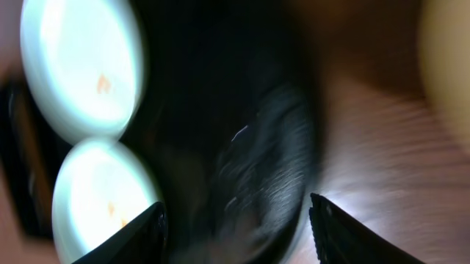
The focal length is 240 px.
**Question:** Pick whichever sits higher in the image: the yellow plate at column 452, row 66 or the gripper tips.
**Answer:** the yellow plate at column 452, row 66

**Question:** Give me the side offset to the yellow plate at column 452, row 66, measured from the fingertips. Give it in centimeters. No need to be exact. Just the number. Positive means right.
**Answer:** 12

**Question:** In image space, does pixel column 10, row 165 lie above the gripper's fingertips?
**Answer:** yes

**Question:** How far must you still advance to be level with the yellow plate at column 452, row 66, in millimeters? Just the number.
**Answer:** 63

